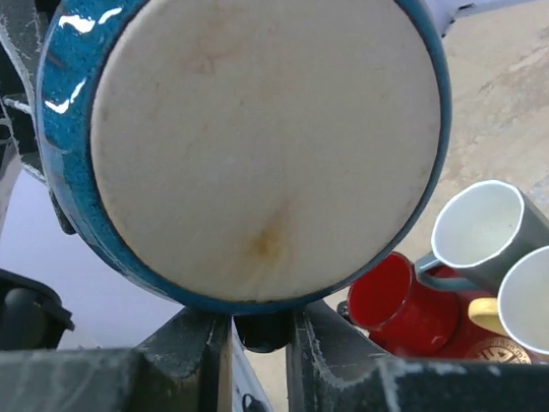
What's the depth of the spot at (382, 166) in this frame?
About 3.2 in.

Report the depth difference of the spot at (56, 269) with respect to the spot at (400, 32).
About 24.9 in.

Tell me if the spot at (496, 225) is farther away than the spot at (198, 122). True or false?
True.

Guess how far the spot at (169, 291) is from the lens.
About 3.3 in.

What's the z-distance of the spot at (336, 115) from the camera?
About 3.0 in.

